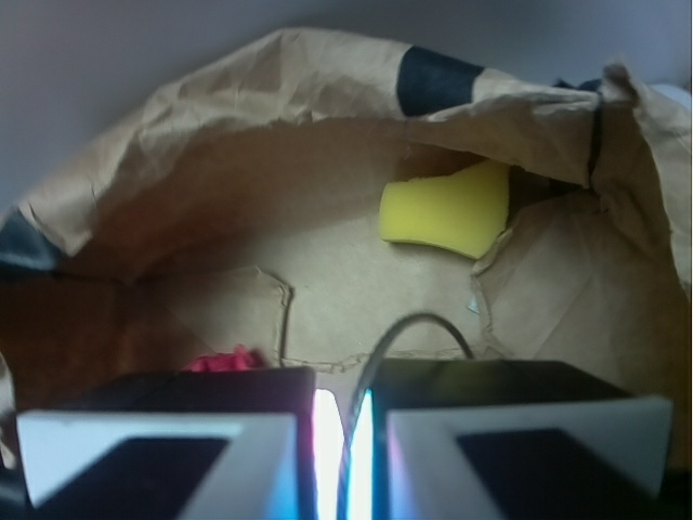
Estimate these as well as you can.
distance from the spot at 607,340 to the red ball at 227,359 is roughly 169 millimeters
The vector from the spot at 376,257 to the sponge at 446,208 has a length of 47 millimeters.
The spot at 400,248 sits 182 millimeters from the camera.
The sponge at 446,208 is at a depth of 149 millimeters.
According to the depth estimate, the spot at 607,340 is 148 millimeters from the camera.
